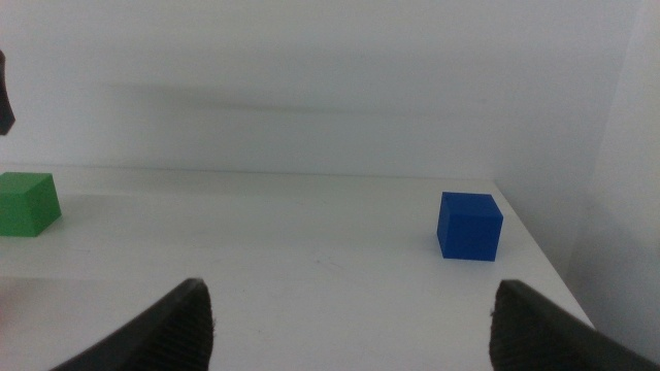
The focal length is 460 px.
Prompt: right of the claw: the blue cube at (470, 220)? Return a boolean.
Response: True

